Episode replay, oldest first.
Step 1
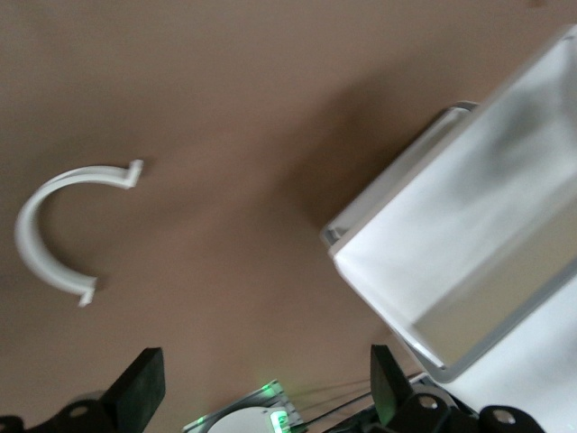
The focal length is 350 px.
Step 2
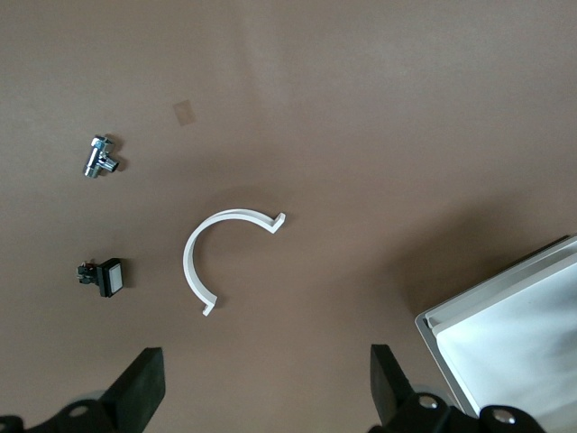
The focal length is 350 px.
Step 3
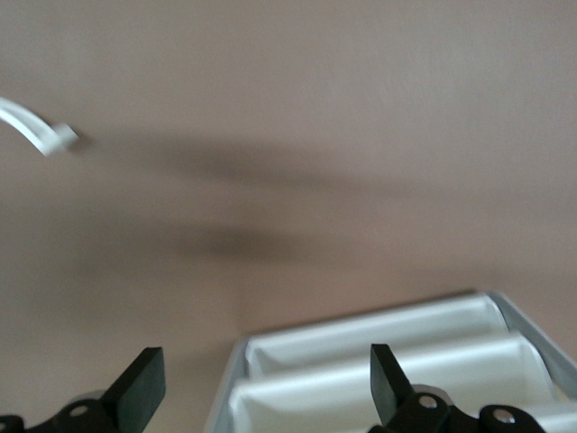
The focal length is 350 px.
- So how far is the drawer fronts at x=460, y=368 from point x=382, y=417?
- Roughly 19.5 cm
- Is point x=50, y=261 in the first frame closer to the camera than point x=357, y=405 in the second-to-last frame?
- Yes
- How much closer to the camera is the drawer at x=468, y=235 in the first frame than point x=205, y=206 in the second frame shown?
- 14.0 cm
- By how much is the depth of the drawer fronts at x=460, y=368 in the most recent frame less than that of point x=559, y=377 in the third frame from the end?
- 4.4 cm
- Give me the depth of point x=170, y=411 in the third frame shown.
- Roughly 43.4 cm
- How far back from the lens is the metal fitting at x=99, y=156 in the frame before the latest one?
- Roughly 46.7 cm
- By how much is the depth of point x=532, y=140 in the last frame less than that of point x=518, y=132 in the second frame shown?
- 15.5 cm
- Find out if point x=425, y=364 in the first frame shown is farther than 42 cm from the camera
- No
